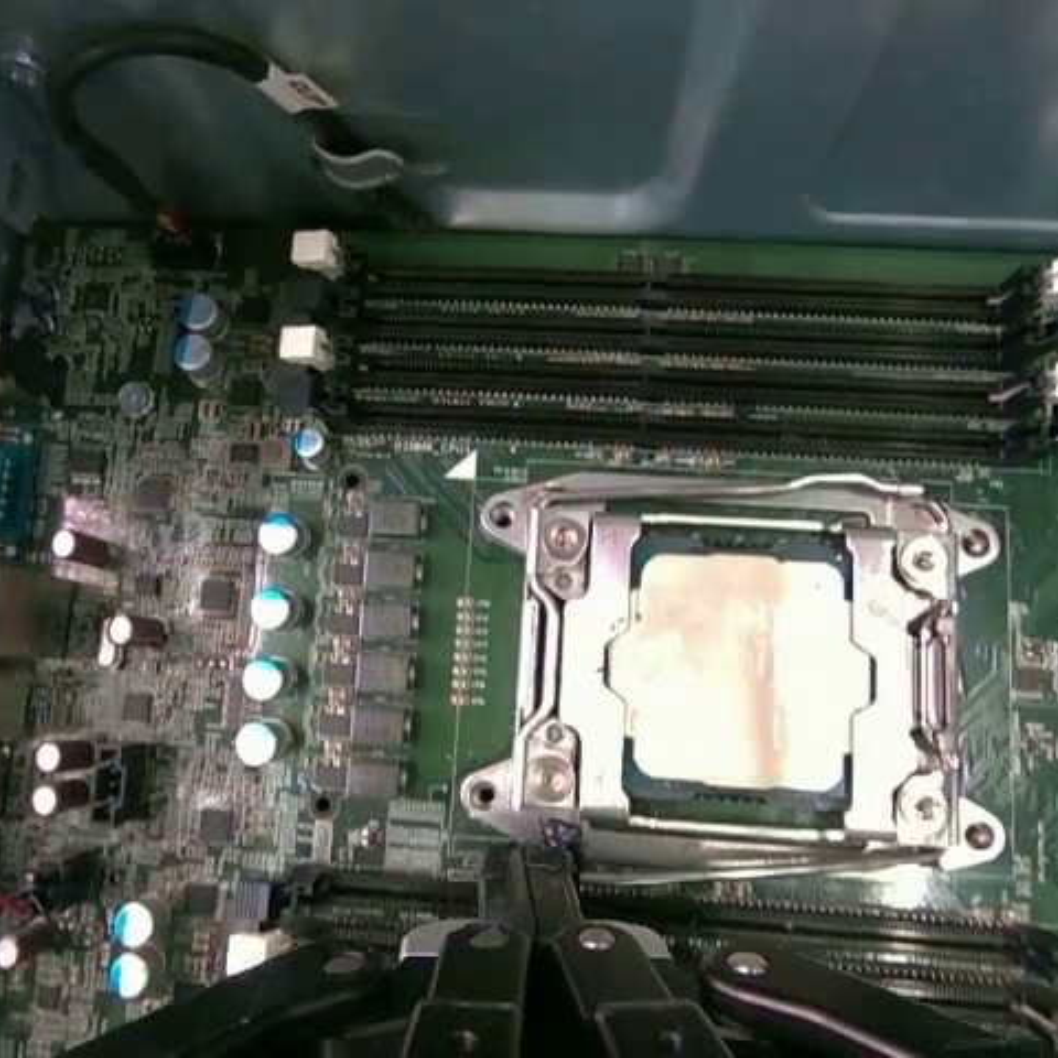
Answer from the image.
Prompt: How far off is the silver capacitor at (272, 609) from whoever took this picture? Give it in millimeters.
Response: 174 mm

